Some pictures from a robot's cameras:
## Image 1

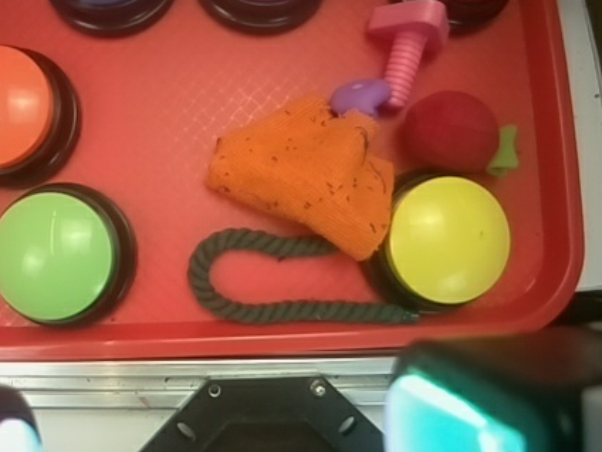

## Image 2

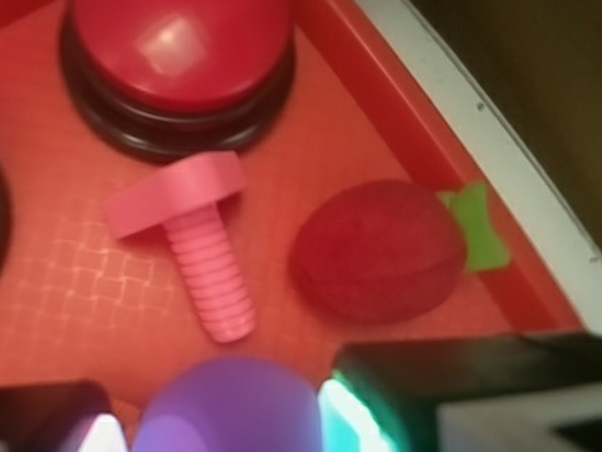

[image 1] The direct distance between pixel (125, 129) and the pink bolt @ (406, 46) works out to 17.7 cm.
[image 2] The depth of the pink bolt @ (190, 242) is 14.2 cm.
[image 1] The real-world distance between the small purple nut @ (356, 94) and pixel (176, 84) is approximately 11.0 cm.
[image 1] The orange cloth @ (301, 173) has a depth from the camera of 25.5 cm.
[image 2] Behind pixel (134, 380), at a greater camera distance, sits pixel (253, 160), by 3.2 cm.
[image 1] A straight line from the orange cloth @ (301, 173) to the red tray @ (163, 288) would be 10.8 cm long.
